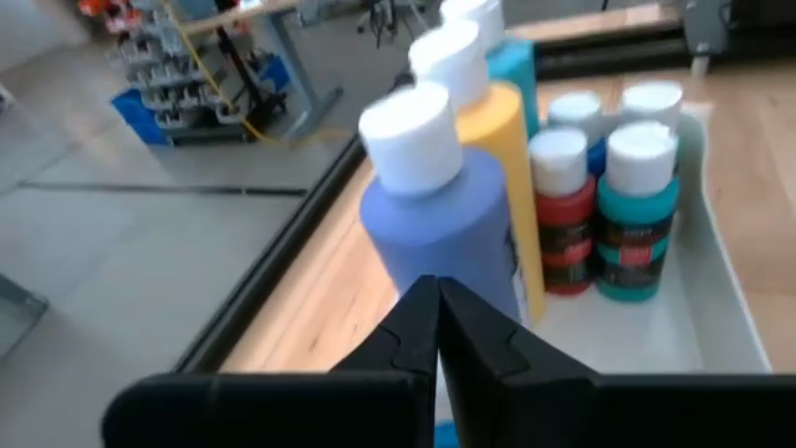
### If the white-capped blue bottle near 435,217 were slid to the yellow bottle near 445,51, which way would it move in the image, down or up?
Up.

### To bring the white cap near 407,122 over to the white-capped blue bottle near 435,217, does the robot need to move it down or up in the image?
Down.

### Based on the photo, is the white cap near 407,122 too wide to grip with fingers that open to 0.6 in? (yes/no)
Yes.

